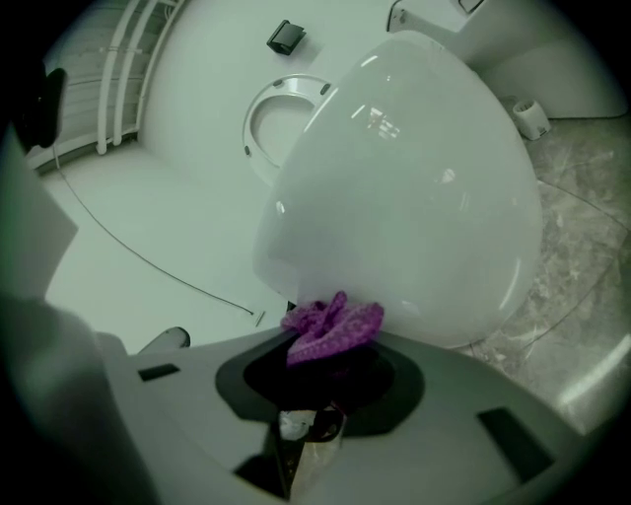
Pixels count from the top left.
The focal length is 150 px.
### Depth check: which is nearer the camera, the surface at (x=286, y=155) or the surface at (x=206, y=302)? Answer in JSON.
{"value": "surface at (x=286, y=155)"}

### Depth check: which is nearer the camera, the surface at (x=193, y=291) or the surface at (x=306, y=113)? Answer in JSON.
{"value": "surface at (x=306, y=113)"}

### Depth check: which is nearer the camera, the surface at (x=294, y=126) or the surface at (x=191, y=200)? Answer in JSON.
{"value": "surface at (x=294, y=126)"}

